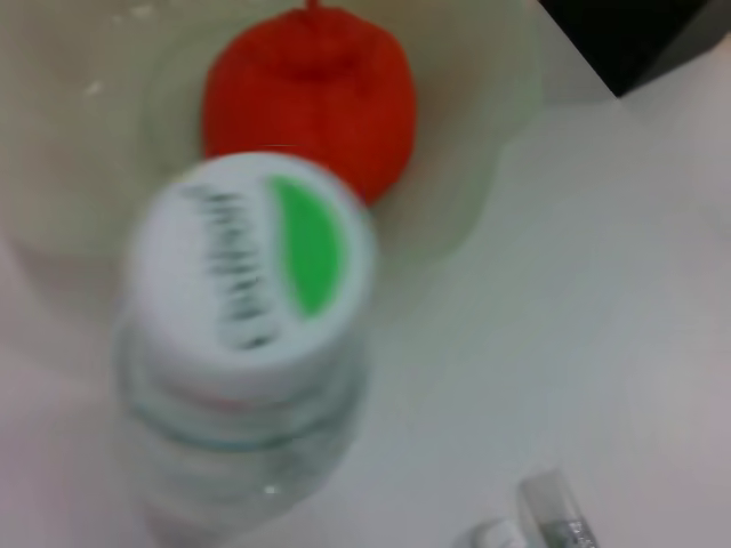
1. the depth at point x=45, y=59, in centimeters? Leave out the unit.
27.5
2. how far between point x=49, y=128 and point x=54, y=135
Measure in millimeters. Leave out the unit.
3
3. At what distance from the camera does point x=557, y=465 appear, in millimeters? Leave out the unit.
272
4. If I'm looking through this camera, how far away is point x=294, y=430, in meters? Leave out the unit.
0.113
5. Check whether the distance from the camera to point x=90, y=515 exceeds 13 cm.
yes
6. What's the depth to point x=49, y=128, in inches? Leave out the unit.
10.9
